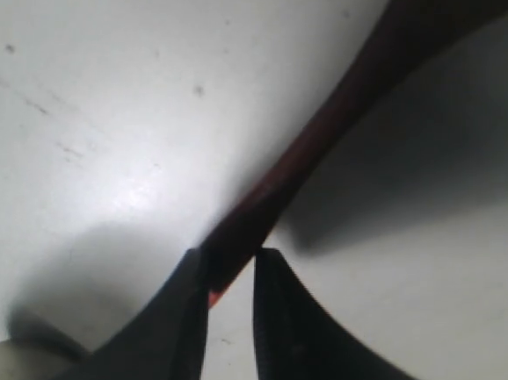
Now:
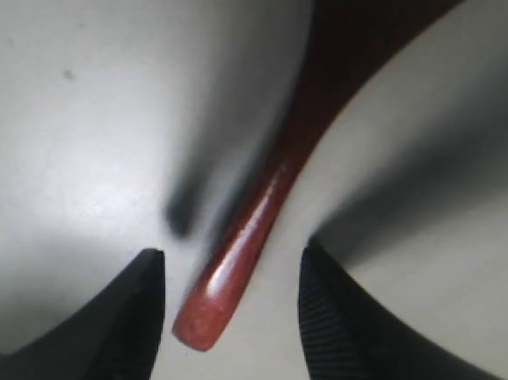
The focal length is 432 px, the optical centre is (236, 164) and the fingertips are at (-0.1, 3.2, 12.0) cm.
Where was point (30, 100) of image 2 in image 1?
[156, 106]
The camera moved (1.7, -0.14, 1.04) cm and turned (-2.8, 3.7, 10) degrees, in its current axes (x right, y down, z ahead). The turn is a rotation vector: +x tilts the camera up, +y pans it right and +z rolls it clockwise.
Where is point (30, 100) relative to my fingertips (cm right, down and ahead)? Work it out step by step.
Same point in image 1: (156, 106)
Lens distortion: small
With the camera's turn undone = (156, 106) rotated by (2.8, -3.7, -10) degrees = (115, 101)
Parallax in x = 115 - 30 = 85 px
Pixels from centre = 115 - 236 = -121 px
Depth = (focal length * move right - pixels from centre * move ahead) / parallax = (432 * 1.7 - (-121) * 1.04) / 85 = (734.4 - (-125.84)) / 85 = 860.24 / 85 = 10.1 cm
Right of the camera = (x - centre x) * depth / focal length = (30 - 236) * 10.1 / 432 = -4.8 cm
Down from the camera = (y - centre y) * depth / focal length = (100 - 164) * 10.1 / 432 = -1.5 cm
From the fingertips = (right, down, depth) - fingertips = (-4.8, -1.5, 10.1) - (-0.1, 3.2, 12.0) = (-4.7, -4.7, -1.9) cm
Would closing now pinch that exact spot? no
